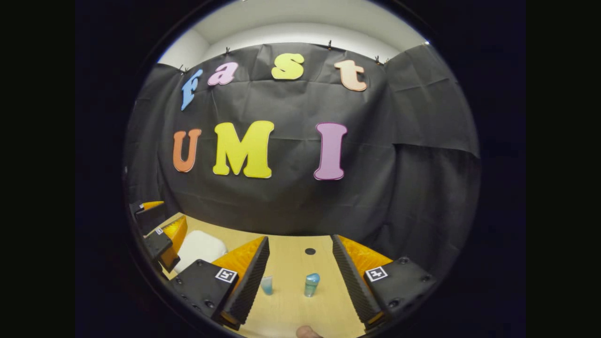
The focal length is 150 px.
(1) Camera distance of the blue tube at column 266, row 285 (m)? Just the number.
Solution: 0.351
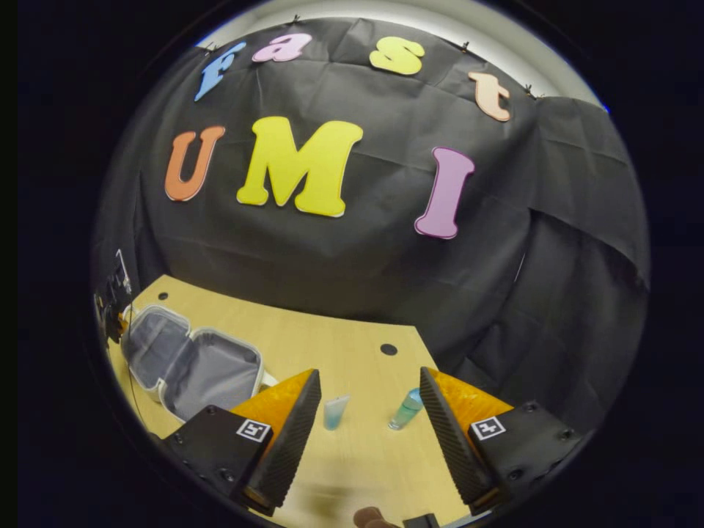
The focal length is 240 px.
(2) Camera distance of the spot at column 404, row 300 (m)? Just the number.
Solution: 0.803
